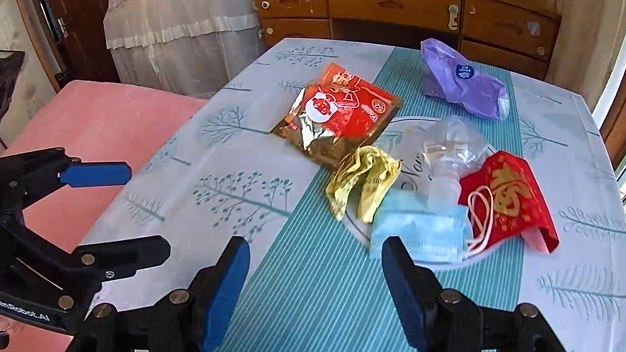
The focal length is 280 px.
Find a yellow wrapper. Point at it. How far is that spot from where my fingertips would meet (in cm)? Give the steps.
Where the fingertips would meet: pixel (318, 242), depth ~ 12.9 cm
Yellow wrapper: pixel (381, 167), depth ~ 24.9 cm
Ahead = object depth - fingertip depth = 24.9 - 12.9 = 12.0 cm
Right of the fingertips ~ 5.8 cm
Down from the fingertips ~ -3.4 cm
Distance = sqrt(ahead**2 + right**2 + down**2) = sqrt(12.0**2 + 5.8**2 + (-3.4)**2) = 13.8 cm
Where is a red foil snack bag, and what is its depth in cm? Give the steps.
Position in the image: (340, 113)
Opposite edges: (302, 90), (372, 142)
Apparent size = sqrt((372 - 302)**2 + (142 - 90)**2) = 87 px
Real size ~ 10.7 cm
Distance from the camera = focal length * real size / apparent size = 280 * 10.7 / 87 = 34.4 cm
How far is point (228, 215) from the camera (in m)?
0.29
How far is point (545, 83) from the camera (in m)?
0.39
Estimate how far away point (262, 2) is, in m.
1.06
